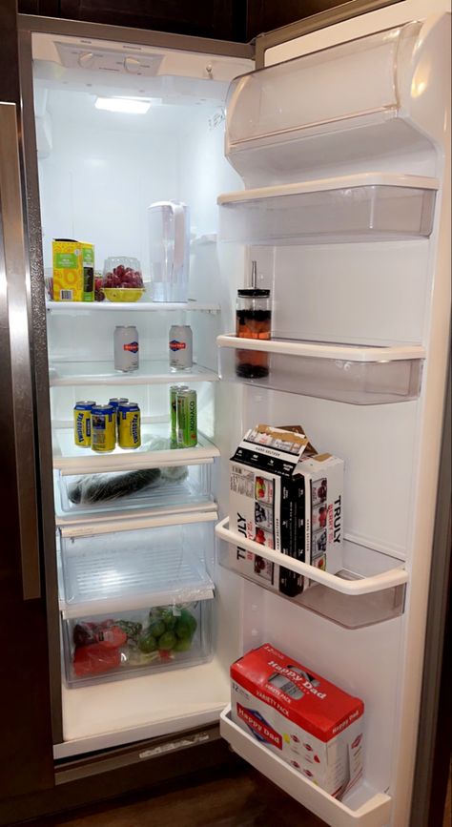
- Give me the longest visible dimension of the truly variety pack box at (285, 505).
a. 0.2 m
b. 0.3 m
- b
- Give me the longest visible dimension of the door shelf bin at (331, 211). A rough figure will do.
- 0.4 m.
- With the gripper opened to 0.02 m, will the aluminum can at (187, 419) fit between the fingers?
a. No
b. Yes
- a
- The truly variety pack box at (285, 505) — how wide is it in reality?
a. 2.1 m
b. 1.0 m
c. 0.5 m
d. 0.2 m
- d
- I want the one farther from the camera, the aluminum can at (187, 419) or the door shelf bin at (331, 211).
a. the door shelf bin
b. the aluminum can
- b
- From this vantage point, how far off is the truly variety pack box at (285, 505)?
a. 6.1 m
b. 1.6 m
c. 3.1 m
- b
